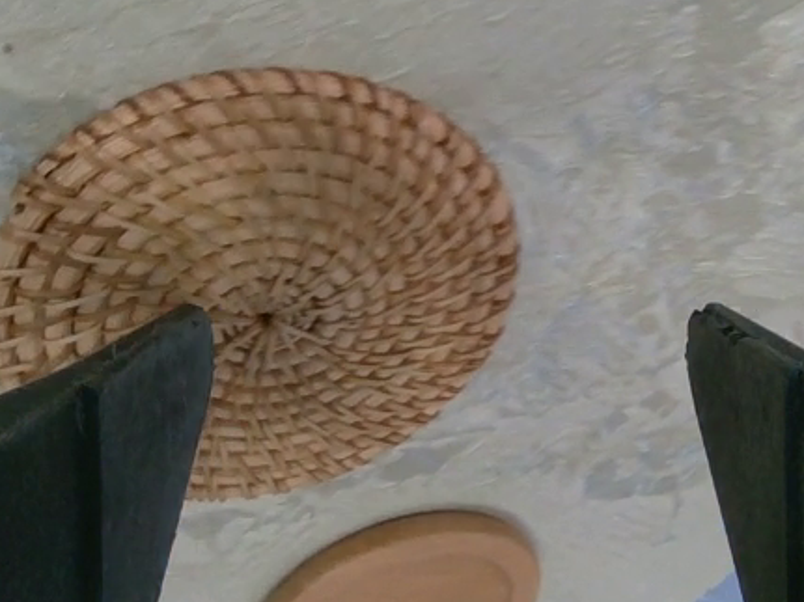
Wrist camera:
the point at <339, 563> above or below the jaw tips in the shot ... below
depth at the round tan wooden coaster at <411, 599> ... 23.8 cm
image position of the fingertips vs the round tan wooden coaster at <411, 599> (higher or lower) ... higher
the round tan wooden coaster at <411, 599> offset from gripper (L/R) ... 1.2 cm to the left
